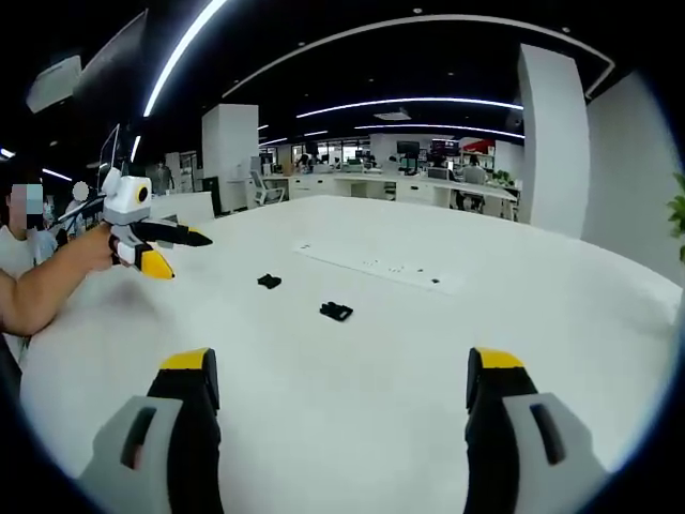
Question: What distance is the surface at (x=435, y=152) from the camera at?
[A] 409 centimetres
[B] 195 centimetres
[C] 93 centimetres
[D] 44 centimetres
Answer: A

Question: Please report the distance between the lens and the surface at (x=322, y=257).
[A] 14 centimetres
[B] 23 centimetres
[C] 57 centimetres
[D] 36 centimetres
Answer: D

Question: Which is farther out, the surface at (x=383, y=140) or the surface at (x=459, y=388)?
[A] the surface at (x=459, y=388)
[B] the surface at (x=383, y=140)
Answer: B

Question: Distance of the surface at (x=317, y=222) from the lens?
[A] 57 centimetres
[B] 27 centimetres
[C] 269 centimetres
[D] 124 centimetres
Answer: A

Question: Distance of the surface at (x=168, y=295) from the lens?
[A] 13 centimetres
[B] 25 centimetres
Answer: B

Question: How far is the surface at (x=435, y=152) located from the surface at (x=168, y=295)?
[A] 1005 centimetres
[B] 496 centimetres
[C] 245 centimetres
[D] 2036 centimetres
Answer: B

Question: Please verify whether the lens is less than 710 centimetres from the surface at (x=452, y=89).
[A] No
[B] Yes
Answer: B

